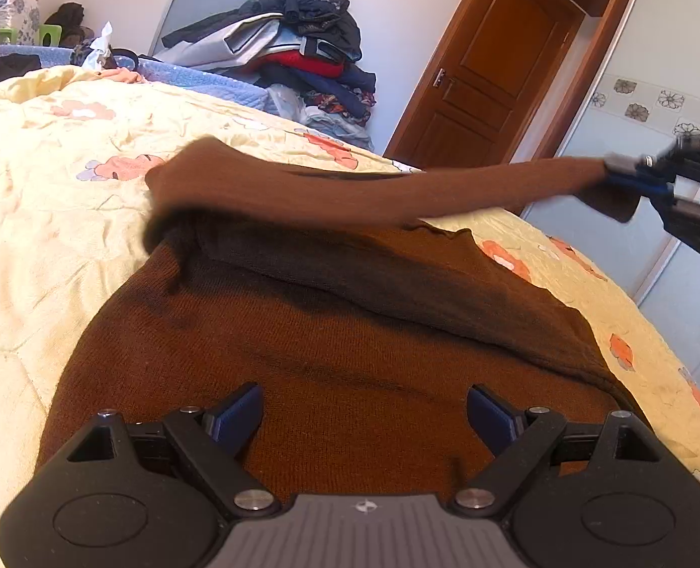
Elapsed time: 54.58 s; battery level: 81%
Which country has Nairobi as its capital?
Kenya
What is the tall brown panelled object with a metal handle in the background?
A wooden door
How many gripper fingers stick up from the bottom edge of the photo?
There are two gripper fingers at the bottom edge.
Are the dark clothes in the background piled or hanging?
Piled
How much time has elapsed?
The elapsed time is 54.58 s.
Distance from camera: which is greater, the sweater at pixel (370,366) or the small emblem at pixel (365,507)? Reply in plain English.
That's the sweater.
Does the spot at pixel (127,245) fall at a range of less than 9.1 centimeters from the camera? Yes or no?
No.
What depth does the camera see the wooden door at pixel (486,70) at? Report lengths in centimetres. Roughly is fine. Reply in plain English.
Depth: 217 centimeters.
